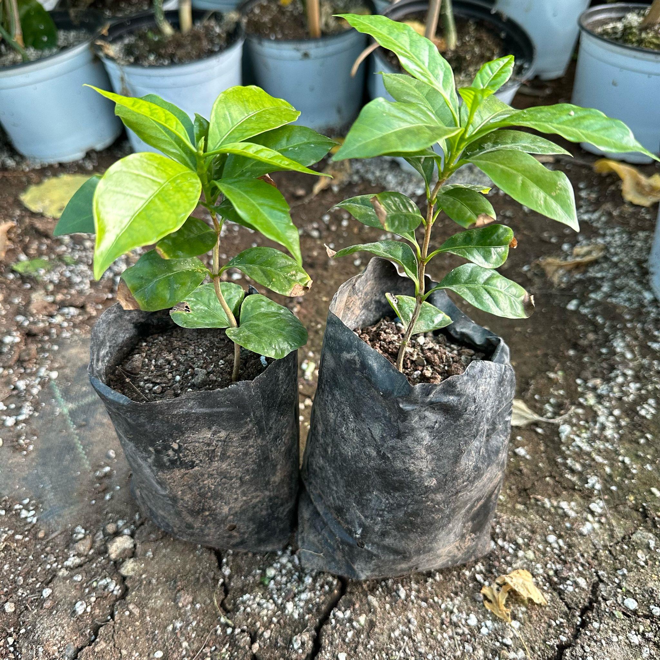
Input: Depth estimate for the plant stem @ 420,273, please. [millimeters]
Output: 529 mm
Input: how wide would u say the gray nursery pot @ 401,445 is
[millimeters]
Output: 129 mm
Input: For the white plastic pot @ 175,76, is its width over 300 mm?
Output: no
